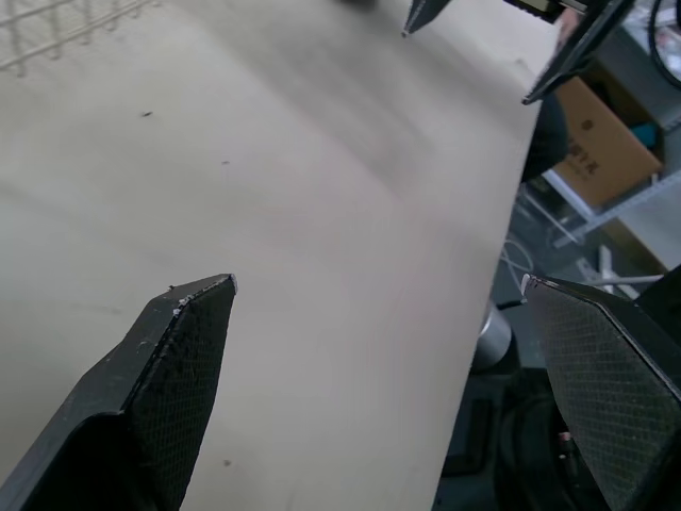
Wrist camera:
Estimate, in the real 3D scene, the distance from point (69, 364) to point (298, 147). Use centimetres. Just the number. 13.5
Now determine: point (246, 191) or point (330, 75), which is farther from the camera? point (330, 75)
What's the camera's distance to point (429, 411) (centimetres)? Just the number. 17.5
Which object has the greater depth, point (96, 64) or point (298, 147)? point (298, 147)
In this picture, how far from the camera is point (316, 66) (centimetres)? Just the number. 24.6
